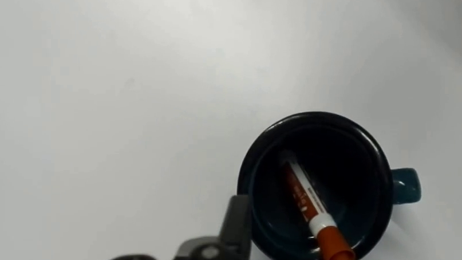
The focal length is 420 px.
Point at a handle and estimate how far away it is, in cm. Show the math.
Position in the image: (406, 193)
Edges: (405, 168), (407, 203)
Span in the image = √((407 − 405)² + (203 − 168)²) = 35 px
Physical span ≈ 2.4 cm
Distance = focal length × physical span / span in the image = 420 × 2.4 / 35 = 28.8 cm
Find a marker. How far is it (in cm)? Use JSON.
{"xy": [337, 253], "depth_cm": 25.7}
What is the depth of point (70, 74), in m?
0.356
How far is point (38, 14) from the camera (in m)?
0.359
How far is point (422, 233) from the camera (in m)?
0.370
